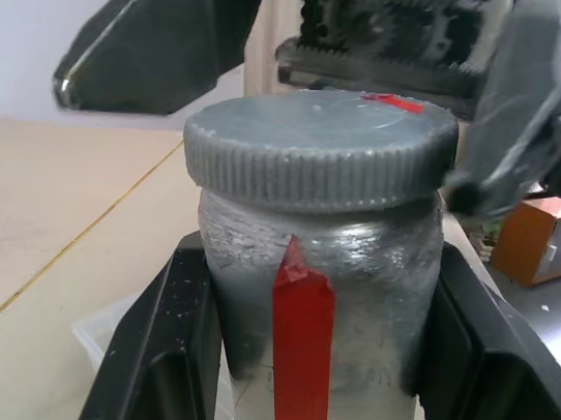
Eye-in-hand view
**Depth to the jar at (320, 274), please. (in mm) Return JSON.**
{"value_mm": 60}

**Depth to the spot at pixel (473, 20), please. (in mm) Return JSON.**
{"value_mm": 95}

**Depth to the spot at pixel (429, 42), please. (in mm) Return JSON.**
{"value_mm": 101}

